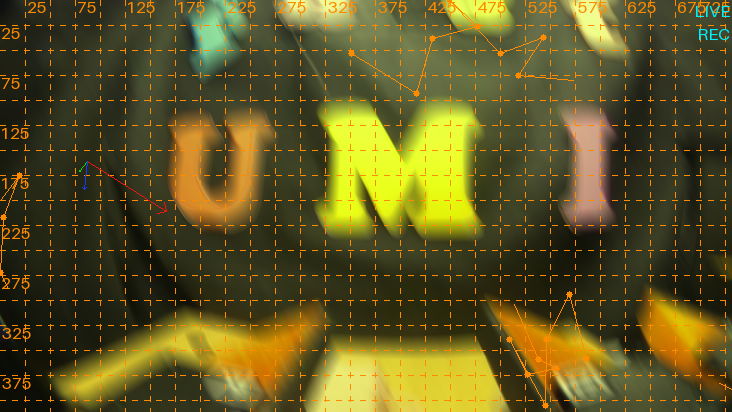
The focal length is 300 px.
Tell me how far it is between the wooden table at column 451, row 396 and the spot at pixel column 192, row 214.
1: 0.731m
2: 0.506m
1
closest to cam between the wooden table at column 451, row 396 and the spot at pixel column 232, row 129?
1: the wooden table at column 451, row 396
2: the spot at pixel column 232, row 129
1
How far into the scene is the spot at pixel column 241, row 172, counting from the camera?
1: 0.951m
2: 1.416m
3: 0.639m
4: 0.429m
3
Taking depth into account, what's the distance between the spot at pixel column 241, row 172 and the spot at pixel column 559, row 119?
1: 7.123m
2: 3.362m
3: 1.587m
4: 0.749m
4
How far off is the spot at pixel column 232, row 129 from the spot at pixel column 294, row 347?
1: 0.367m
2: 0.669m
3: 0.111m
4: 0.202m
2
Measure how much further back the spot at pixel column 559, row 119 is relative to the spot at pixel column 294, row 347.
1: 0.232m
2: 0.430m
2
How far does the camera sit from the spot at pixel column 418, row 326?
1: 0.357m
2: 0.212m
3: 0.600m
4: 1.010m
3
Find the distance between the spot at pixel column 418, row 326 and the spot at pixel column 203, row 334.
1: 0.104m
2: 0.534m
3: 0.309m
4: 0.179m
2
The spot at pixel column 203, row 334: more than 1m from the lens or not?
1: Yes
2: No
2
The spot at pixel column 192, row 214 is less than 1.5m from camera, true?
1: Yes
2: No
1
